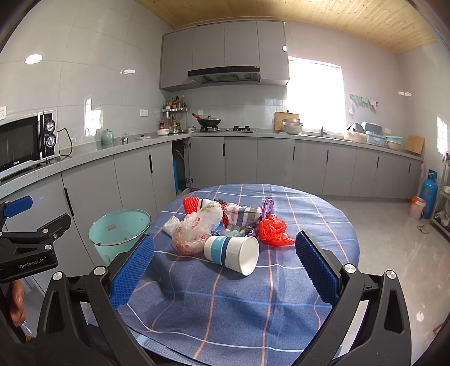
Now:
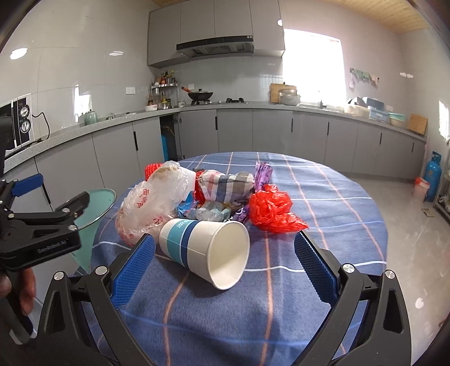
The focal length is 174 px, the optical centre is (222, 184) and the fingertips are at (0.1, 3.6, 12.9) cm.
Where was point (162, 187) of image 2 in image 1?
[208, 216]
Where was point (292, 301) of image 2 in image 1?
[284, 282]
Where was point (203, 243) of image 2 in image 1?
[236, 248]
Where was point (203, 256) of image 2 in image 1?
[237, 255]
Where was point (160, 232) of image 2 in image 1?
[204, 244]
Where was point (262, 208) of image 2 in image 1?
[267, 230]
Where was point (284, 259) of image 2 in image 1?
[280, 261]
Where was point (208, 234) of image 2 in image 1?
[239, 243]
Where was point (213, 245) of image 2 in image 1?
[241, 249]
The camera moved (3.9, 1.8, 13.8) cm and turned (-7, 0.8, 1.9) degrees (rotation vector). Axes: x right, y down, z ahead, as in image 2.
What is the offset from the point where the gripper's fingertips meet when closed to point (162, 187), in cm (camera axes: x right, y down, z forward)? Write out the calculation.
Match in image 1: (208, 216)
Lens distortion: too large to triangulate
Depth by eye ≈ 18.6 cm
Right of the camera ≈ -6.7 cm
Down from the camera ≈ 0.3 cm
Offset = (right, down, depth) − fingertips = (-6.7, 0.3, 18.6) − (0.1, 3.6, 12.9) = (-6.8, -3.3, 5.7) cm
Would the fingertips close on that exact spot? no
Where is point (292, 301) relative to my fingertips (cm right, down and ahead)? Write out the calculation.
Match in image 1: (284, 282)
Lens distortion: significant, but it mostly cancels in the depth
Corrected for the turn = (284, 282) rotated by (7, -0.8, -1.9) degrees = (281, 253)
Shift in y = 253 − 301 = -48 px
Pixels from centre = 253 − 184 = 69 px
Depth = (focal length × move down − pixels from centre × move ahead) / shift = (174 × 1.8 − 69 × 13.8) / (-48) = (313.2 − 952.2) / (-48) = -639 / (-48) = 13.3 cm
Right of the camera ≈ 6.9 cm
Down from the camera ≈ 11.5 cm
Offset = (right, down, depth) − fingertips = (6.9, 11.5, 13.3) − (0.1, 3.6, 12.9) = (6.8, 7.9, 0.4) cm
Would the fingertips close on that exact spot? no
